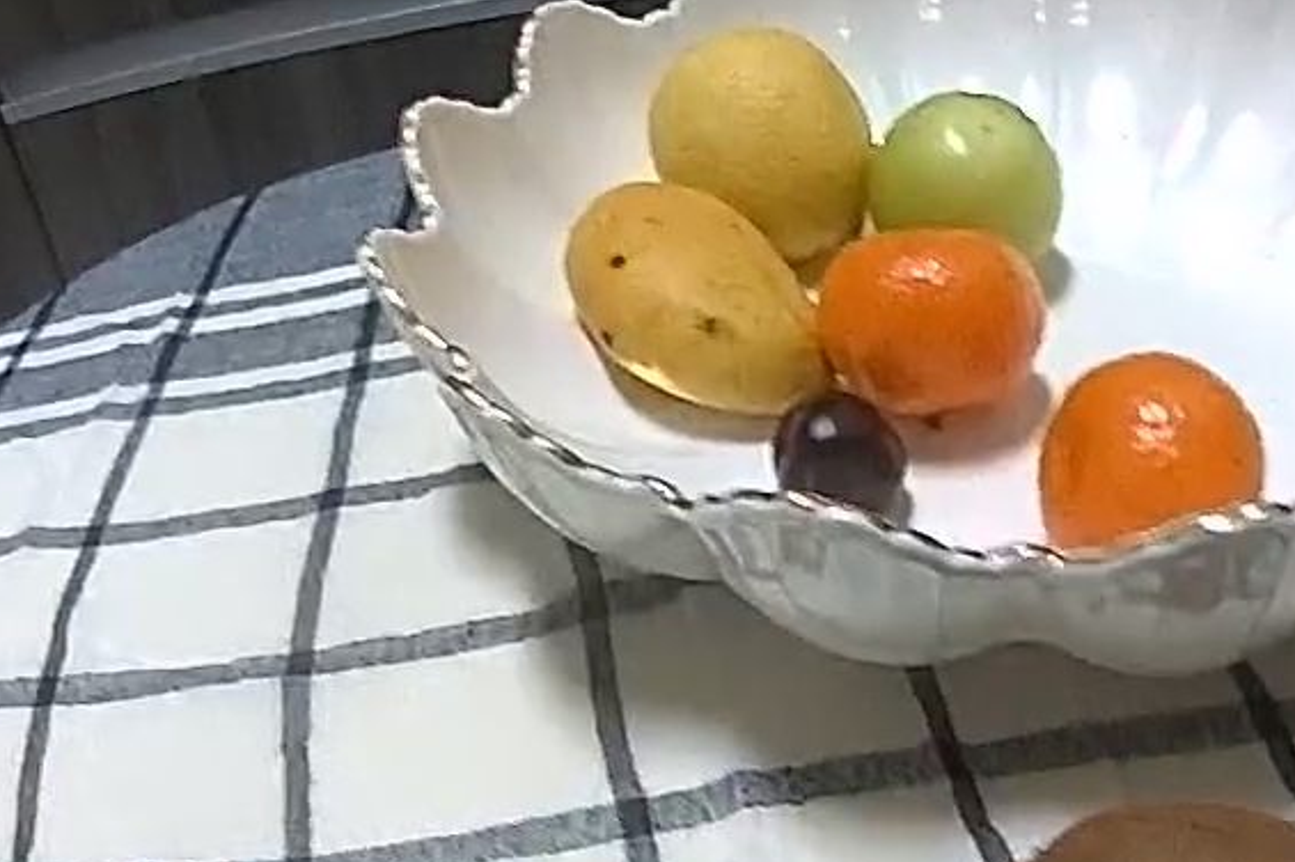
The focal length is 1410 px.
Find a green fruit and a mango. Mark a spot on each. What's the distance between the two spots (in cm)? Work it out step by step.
Green fruit: at (963, 168), depth ≈ 31.2 cm
Mango: at (691, 299), depth ≈ 29.4 cm
Offset across the image ≈ 7.2 cm
Depth offset = 31.2 - 29.4 = 1.8 cm
Distance = √(offset across the image² + depth offset²) = √(7.2² + 1.8²) = 7.4 cm
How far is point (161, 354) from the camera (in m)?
0.383
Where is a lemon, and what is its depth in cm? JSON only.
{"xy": [757, 136], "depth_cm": 32.4}
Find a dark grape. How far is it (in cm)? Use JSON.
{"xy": [844, 448], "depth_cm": 27.2}
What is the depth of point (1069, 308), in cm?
33.6
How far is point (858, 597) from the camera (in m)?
0.208
